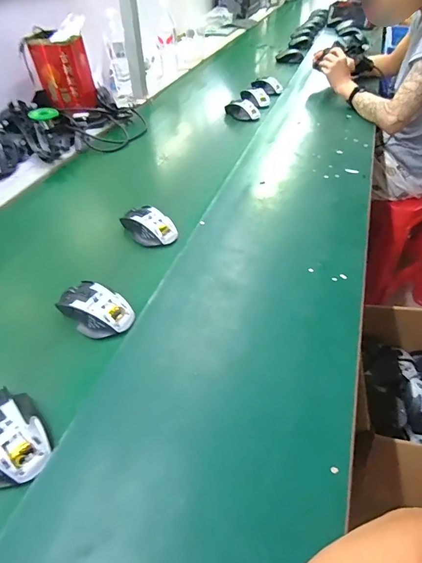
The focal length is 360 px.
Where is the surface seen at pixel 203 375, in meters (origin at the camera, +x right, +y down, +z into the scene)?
(-0.010, 0.120, 0.457)

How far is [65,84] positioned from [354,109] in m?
0.84

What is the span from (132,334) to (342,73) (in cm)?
105.1

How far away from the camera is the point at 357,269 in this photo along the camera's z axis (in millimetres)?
577

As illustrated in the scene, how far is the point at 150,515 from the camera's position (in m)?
0.34

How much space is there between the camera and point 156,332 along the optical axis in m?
0.51

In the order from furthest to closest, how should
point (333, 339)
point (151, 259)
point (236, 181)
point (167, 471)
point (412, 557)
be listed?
point (236, 181) → point (151, 259) → point (333, 339) → point (167, 471) → point (412, 557)

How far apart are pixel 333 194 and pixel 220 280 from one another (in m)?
0.36

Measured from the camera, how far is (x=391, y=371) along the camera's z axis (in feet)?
3.21

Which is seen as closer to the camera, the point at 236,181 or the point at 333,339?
the point at 333,339

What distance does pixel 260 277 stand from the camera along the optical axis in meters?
0.56

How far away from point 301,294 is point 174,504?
1.064 feet

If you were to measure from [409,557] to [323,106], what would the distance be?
1126 mm

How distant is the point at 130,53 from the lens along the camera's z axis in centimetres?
109.2

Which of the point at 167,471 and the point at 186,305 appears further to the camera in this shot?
the point at 186,305

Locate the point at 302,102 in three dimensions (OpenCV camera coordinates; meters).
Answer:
(0.282, -0.552, 1.109)

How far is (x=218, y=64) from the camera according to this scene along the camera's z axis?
223.1 centimetres

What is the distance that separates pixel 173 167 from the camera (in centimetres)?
110.1

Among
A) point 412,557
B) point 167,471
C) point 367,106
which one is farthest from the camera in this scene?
point 367,106

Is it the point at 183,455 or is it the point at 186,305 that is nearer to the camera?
the point at 183,455

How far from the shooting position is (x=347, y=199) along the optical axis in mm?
735

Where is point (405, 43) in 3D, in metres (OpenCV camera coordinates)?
(0.670, -0.820, 1.236)

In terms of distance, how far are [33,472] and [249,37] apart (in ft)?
7.71
